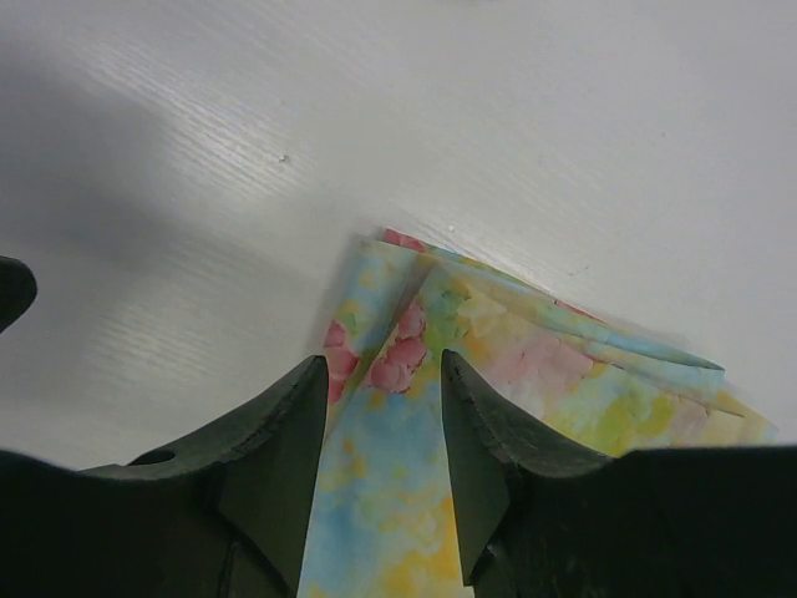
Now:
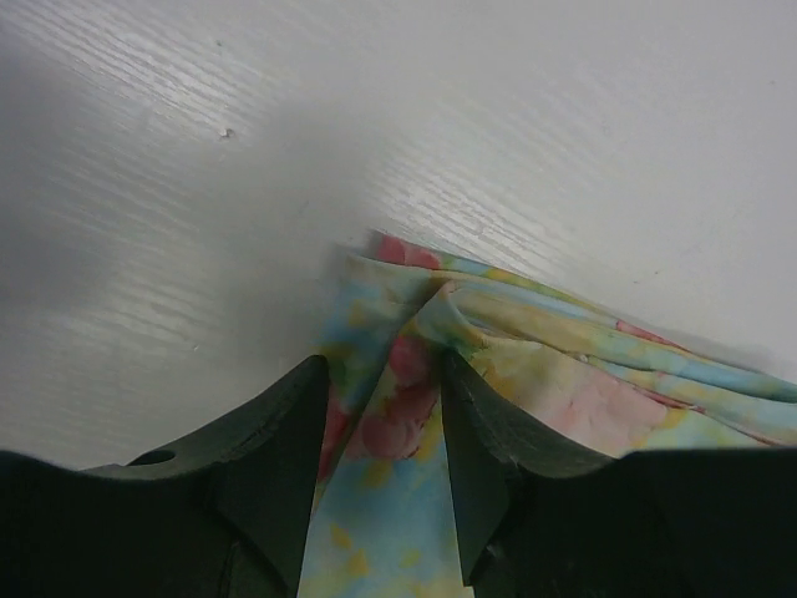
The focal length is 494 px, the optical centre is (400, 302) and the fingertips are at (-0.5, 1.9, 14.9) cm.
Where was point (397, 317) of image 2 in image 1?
[394, 282]
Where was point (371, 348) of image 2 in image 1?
[374, 305]
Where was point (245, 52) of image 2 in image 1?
[300, 109]
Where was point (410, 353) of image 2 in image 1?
[406, 313]
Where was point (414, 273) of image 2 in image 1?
[406, 252]
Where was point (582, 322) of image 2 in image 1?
[530, 297]
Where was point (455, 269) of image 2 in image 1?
[436, 254]
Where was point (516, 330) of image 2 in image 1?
[486, 299]
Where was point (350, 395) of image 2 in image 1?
[358, 341]
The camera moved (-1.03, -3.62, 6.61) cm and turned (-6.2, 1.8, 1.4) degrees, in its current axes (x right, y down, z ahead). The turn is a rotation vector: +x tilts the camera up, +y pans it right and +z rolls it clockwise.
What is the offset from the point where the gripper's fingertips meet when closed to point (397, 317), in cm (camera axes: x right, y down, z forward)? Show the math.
In image 1: (394, 282)
Lens distortion: small
Corrected for the turn = (394, 282) rotated by (6.2, -1.8, -1.4) degrees = (377, 228)
Parallax in y = 228 − 317 = -89 px
Pixels from centre = 228 − 302 = -74 px
Depth = (focal length × move down − pixels from centre × move ahead) ÷ parallax = (494 × (-3.62) − (-74) × 6.61) ÷ (-89) = (-1788.28 − (-489.14)) ÷ (-89) = -1299.14 ÷ (-89) = 14.6 cm
Right of the camera = (x − centre x) × depth ÷ focal length = (397 − 400) × 14.6 ÷ 494 = -0.1 cm
Down from the camera = (y − centre y) × depth ÷ focal length = (317 − 302) × 14.6 ÷ 494 = 0.4 cm
Offset = (right, down, depth) − fingertips = (-0.1, 0.4, 14.6) − (-0.5, 1.9, 14.9) = (0.4, -1.5, -0.3) cm
Is that point where the fingertips would close? maybe
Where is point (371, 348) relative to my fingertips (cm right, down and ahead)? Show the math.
In image 1: (374, 305)
Lens distortion: small
Corrected for the turn = (374, 305) rotated by (6.2, -1.8, -1.4) degrees = (358, 252)
Parallax in y = 252 − 348 = -96 px
Pixels from centre = 252 − 302 = -50 px
Depth = (focal length × move down − pixels from centre × move ahead) ÷ parallax = (494 × (-3.62) − (-50) × 6.61) ÷ (-96) = (-1788.28 − (-330.5)) ÷ (-96) = -1457.78 ÷ (-96) = 15.2 cm
Right of the camera = (x − centre x) × depth ÷ focal length = (371 − 400) × 15.2 ÷ 494 = -0.9 cm
Down from the camera = (y − centre y) × depth ÷ focal length = (348 − 302) × 15.2 ÷ 494 = 1.4 cm
Offset = (right, down, depth) − fingertips = (-0.9, 1.4, 15.2) − (-0.5, 1.9, 14.9) = (-0.4, -0.5, 0.3) cm
Is that point where the fingertips would close? maybe
